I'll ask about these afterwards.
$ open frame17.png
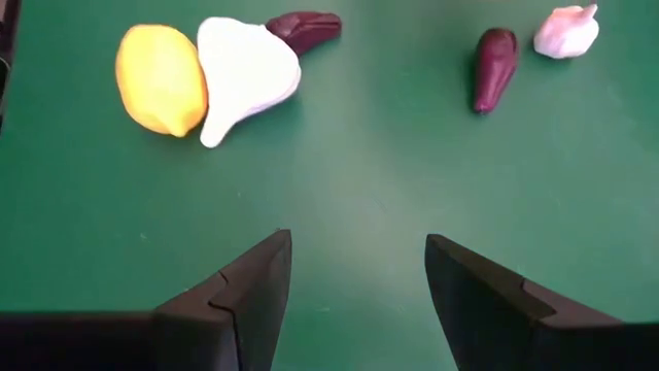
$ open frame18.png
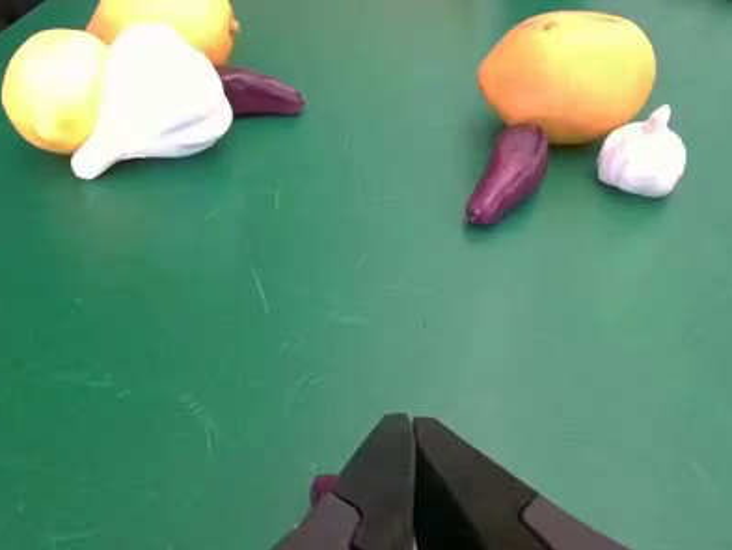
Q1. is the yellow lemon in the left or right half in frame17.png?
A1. left

